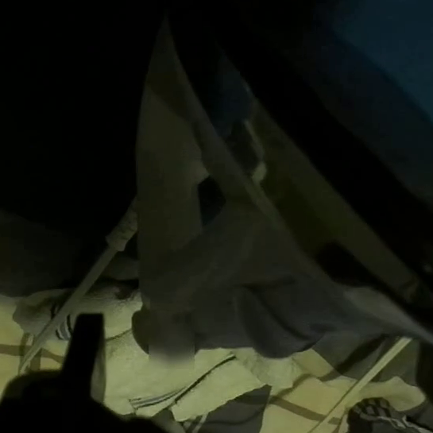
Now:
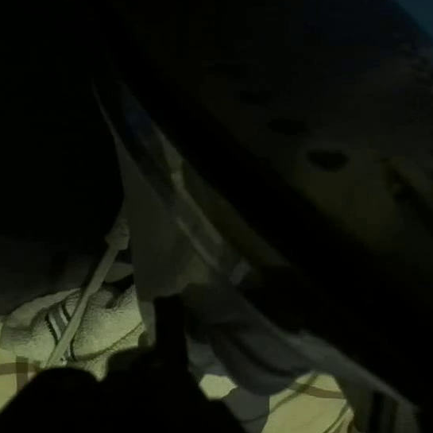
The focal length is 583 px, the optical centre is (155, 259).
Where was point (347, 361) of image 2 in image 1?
on the gripper
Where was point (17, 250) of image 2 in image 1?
[50, 238]
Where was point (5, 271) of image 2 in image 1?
[37, 256]
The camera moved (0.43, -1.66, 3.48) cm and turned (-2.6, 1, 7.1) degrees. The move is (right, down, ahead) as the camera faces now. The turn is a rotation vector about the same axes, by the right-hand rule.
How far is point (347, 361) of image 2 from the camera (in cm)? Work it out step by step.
In image 1: it moves with the camera, so can't triangulate
Depth ≈ 11.4 cm
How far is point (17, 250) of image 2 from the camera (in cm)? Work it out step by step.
In image 1: (50, 238)
Lens distortion: small
Without the rotation = (50, 238) rotated by (2.6, -1, -7.1) degrees = (36, 225)
Parallax in y = 225 - 250 = -25 px
Pixels from centre = 225 - 259 = -34 px
Depth = (focal length · move down - pixels from centre · move ahead) / parallax = (583 · (-1.66) - (-34) · 3.48) / (-25) = (-967.78 - (-118.32)) / (-25) = -849.46 / (-25) = 34.0 cm
